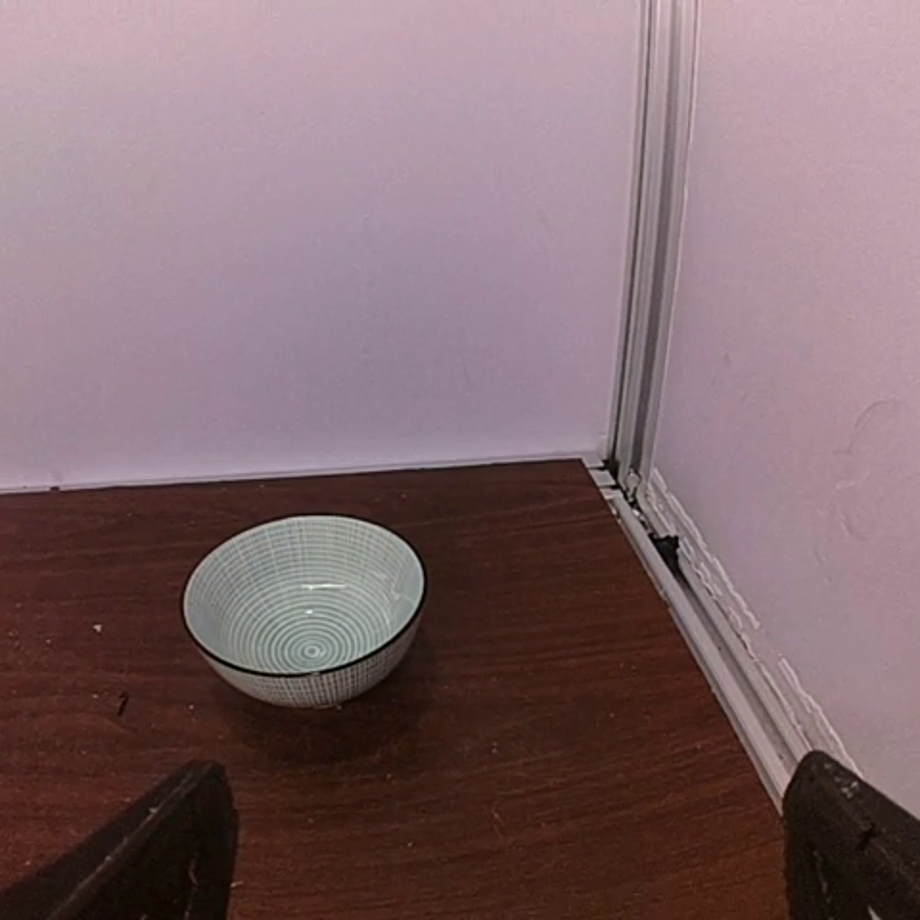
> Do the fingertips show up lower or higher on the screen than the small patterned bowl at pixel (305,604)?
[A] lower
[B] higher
[A] lower
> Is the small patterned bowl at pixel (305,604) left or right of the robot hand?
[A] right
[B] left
[B] left
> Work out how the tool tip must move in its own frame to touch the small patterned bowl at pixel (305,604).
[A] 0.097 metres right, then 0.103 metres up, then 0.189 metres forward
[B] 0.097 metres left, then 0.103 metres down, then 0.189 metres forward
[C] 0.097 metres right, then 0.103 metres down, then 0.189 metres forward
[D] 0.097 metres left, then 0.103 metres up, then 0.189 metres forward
[B] 0.097 metres left, then 0.103 metres down, then 0.189 metres forward
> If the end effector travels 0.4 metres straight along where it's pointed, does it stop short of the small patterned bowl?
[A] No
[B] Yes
[A] No
